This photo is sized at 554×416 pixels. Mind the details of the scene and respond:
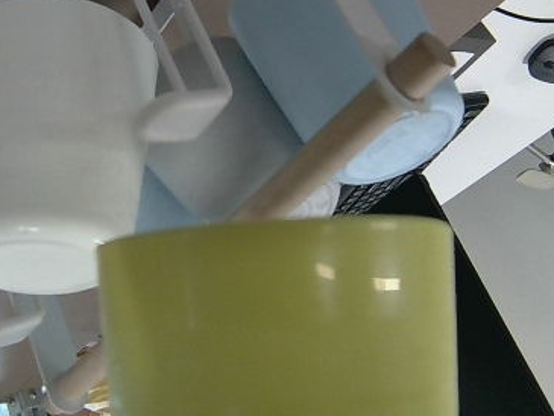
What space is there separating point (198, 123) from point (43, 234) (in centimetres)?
5.7

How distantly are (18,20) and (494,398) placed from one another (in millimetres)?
533

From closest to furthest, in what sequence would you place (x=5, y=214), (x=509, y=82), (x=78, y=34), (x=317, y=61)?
(x=5, y=214) < (x=78, y=34) < (x=317, y=61) < (x=509, y=82)

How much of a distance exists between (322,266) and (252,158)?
0.193 metres

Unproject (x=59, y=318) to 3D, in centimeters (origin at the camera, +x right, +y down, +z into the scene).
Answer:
(-10.8, 5.5, 34.7)

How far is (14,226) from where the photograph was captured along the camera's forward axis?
201 mm

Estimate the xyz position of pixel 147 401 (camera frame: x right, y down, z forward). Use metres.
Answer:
(-0.018, 0.026, 0.097)

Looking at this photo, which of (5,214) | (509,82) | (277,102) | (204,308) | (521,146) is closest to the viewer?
(204,308)

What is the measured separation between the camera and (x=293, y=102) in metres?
0.266

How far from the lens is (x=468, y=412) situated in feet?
2.102

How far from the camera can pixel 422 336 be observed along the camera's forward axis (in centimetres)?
9.9

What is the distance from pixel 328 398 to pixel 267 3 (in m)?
0.204

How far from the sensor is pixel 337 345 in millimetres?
90

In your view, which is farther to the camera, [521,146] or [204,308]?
[521,146]

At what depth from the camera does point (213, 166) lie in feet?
0.939

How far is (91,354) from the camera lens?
30.9cm

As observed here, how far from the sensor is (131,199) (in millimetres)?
227

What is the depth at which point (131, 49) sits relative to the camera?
0.238 meters

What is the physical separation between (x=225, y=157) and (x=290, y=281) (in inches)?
7.82

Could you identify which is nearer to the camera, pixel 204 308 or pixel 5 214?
pixel 204 308

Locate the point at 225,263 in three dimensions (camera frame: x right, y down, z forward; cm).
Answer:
(-0.7, 0.7, 8.9)

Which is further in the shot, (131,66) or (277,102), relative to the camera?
(277,102)
